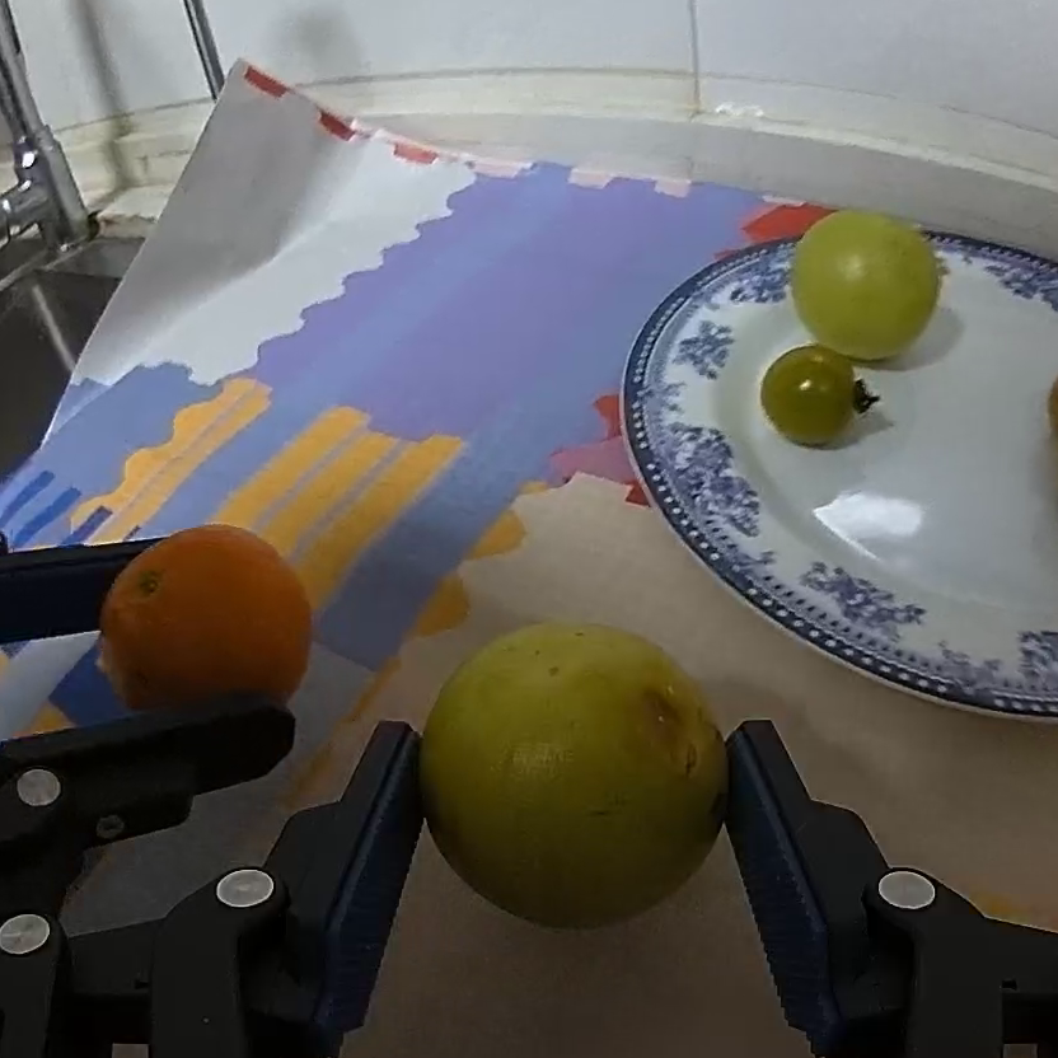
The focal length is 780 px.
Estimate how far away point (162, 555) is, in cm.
12.5
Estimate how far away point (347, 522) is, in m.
0.220
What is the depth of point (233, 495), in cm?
23.5
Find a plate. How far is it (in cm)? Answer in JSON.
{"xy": [918, 544], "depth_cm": 18.7}
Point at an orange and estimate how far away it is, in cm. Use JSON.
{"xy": [205, 614], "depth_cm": 12.1}
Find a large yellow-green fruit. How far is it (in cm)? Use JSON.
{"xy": [572, 757], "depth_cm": 9.6}
